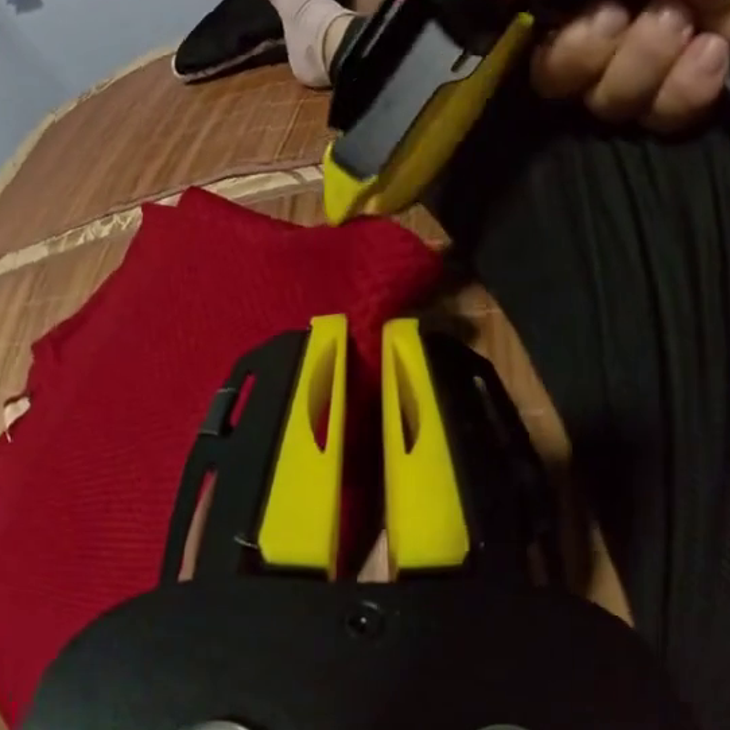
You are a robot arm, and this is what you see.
Question: Please tell me the depth of the point at (x=132, y=69) as seen from the camera. I need it in millimeters. Just the number.
Answer: 790

Question: Where along the depth axis is the point at (x=61, y=209), counting from the camera, in millimeters? Just the number.
Answer: 515

Question: For this image, determine the depth of the point at (x=81, y=443). I need it in millimeters. Just the number.
Answer: 277

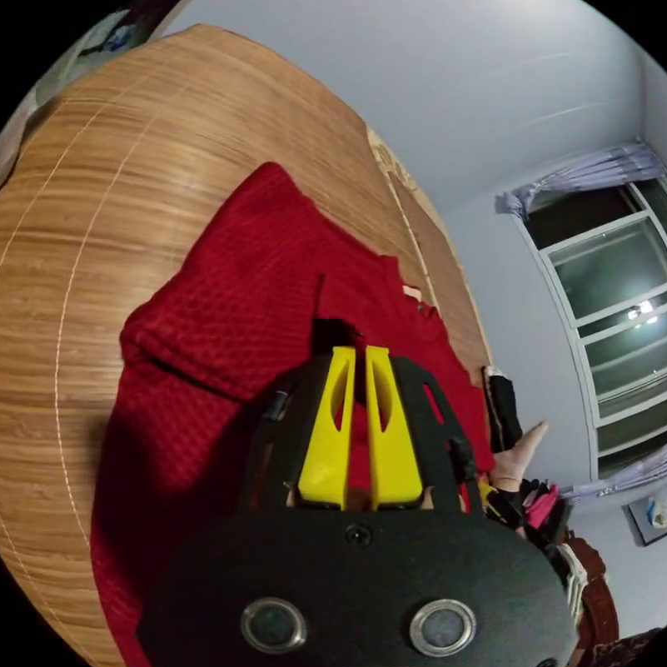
Question: Please tell me the depth of the point at (x=480, y=370) as seen from the camera. I need it in millimeters. Just the number.
Answer: 794

Question: Where along the depth axis is the point at (x=530, y=450), counting from the camera, in millimeters? Just the number.
Answer: 523

Question: For this image, determine the depth of the point at (x=283, y=253). I need it in millimeters. Just the number.
Answer: 202

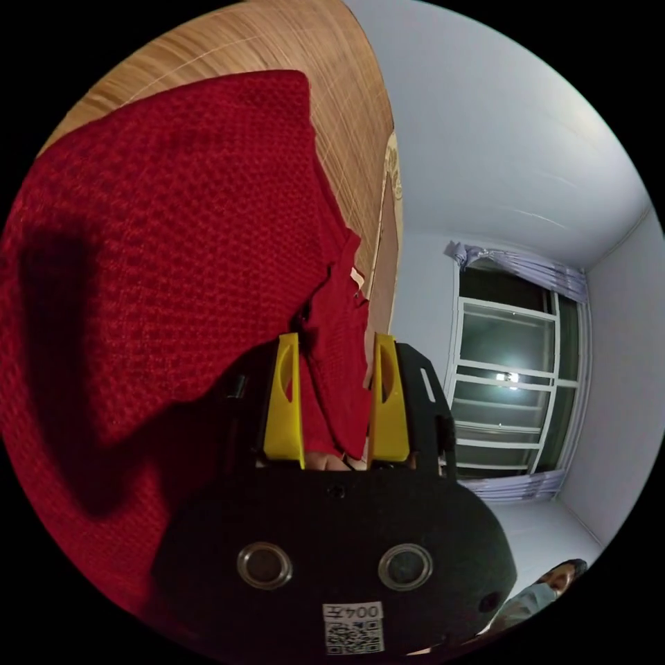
Question: Please tell me the depth of the point at (x=480, y=258) as seen from the camera. I need it in millimeters. Just the number.
Answer: 1952

Question: Where along the depth axis is the point at (x=446, y=282), counting from the camera, in millimeters? Just the number.
Answer: 2058

Question: For this image, determine the depth of the point at (x=379, y=309). I need it in millimeters. Just the number.
Answer: 775

